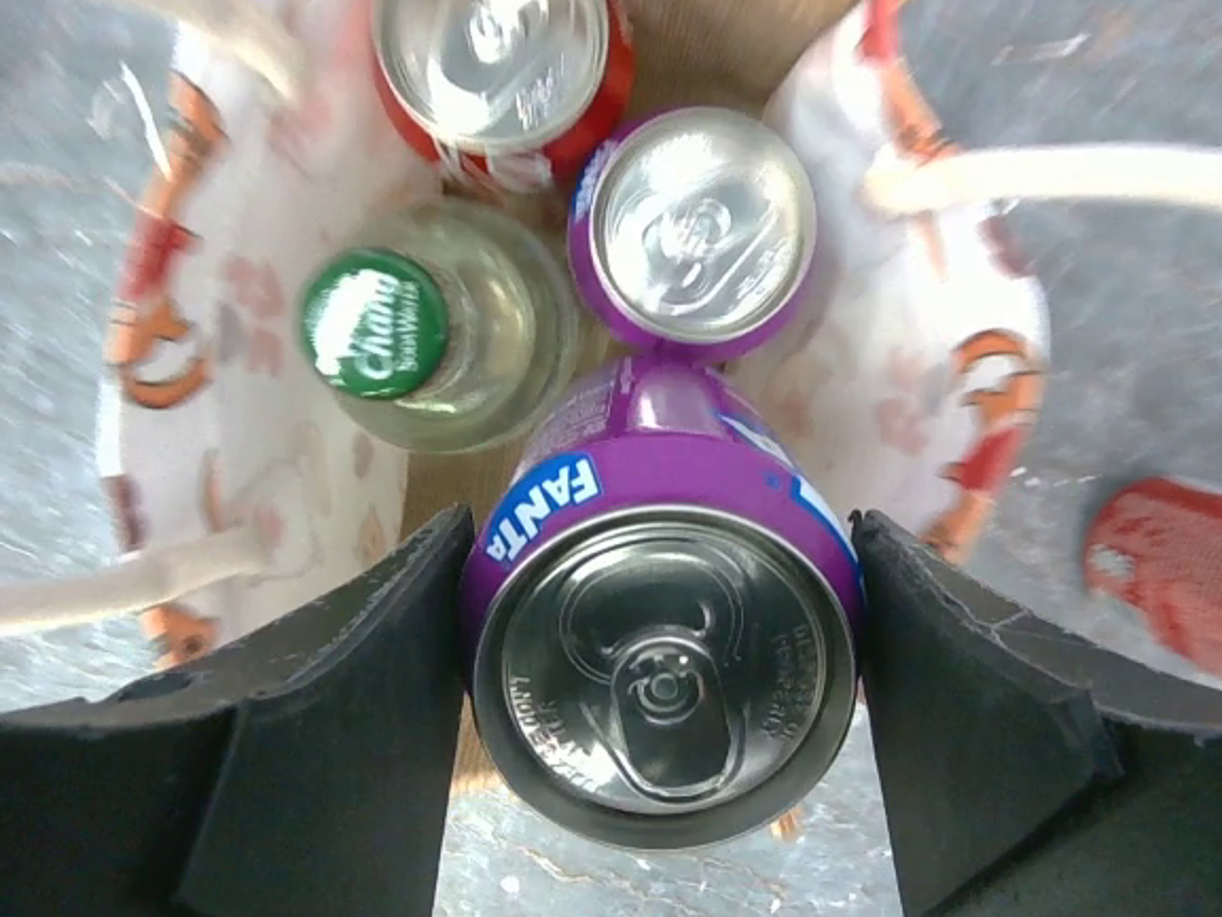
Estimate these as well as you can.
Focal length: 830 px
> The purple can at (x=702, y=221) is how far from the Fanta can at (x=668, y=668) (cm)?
12
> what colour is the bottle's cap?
green with white lettering
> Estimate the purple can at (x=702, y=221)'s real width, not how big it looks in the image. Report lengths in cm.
6
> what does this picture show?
a gripper is holding a drink can above an open bag with other drinks in it.
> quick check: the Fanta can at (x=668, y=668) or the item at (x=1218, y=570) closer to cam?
Fanta can
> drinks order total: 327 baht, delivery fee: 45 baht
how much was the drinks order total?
the drinks order total was 327 baht.
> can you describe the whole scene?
seen from above, a dark gripper holds a can over an open, patterned bag with rope-like handles. a few more cans and a bottle stand inside the bag. it sits on a grey, marbled surface, with a red object off to the right.
